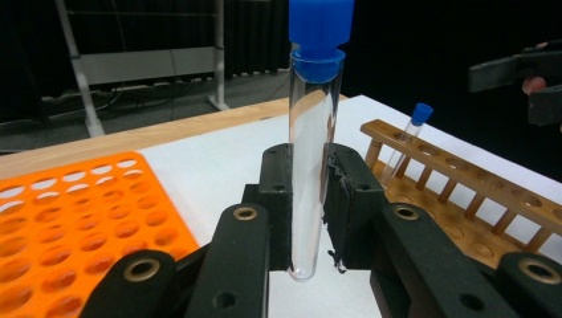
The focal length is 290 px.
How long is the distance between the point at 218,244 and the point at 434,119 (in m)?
1.158

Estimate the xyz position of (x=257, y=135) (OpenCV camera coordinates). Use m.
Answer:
(-0.037, -0.038, 0.458)

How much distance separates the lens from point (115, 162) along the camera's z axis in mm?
288

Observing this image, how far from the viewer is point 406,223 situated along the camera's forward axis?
0.069 metres

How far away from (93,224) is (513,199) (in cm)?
34.6

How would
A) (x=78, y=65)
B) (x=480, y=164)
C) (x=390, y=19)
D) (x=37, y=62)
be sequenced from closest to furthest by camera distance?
1. (x=480, y=164)
2. (x=390, y=19)
3. (x=78, y=65)
4. (x=37, y=62)

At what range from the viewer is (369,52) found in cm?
125.7

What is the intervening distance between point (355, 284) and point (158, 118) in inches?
68.31

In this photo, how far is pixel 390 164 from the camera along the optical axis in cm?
33.5

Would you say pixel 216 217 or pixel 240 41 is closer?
pixel 216 217

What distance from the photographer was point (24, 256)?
0.631 ft

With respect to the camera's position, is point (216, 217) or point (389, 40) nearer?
point (216, 217)

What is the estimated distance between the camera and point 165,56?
160.3cm

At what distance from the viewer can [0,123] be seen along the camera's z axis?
1.520 metres

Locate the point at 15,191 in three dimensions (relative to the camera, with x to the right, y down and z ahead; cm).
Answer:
(-24.1, 2.9, 25.8)

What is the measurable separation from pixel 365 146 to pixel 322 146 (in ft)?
1.361

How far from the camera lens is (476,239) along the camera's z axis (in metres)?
0.301
